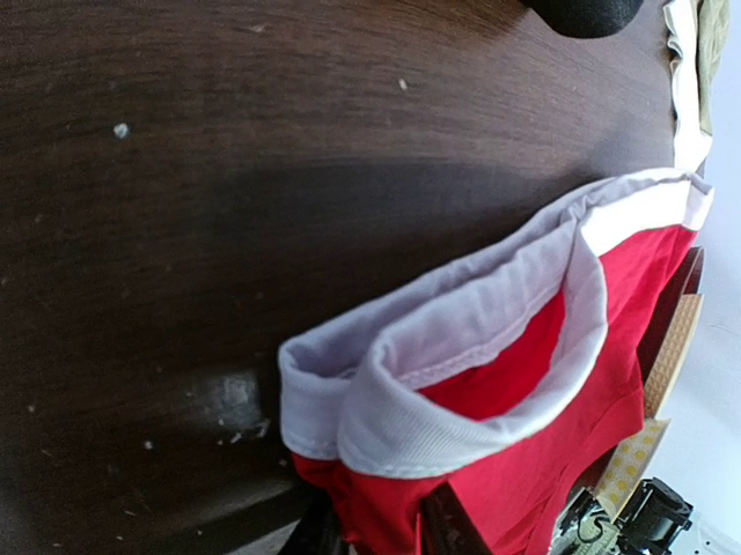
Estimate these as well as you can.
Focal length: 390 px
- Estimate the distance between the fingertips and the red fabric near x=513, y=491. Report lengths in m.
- 0.096 m
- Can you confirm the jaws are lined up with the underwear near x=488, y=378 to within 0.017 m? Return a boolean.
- false
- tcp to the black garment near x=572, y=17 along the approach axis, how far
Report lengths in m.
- 0.025 m
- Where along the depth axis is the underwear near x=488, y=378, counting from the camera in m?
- 0.098 m
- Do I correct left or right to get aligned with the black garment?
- right
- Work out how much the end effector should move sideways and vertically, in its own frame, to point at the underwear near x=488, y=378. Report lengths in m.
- right: 0.027 m and up: 0.024 m
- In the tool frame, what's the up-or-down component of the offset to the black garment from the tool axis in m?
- up: 0.115 m
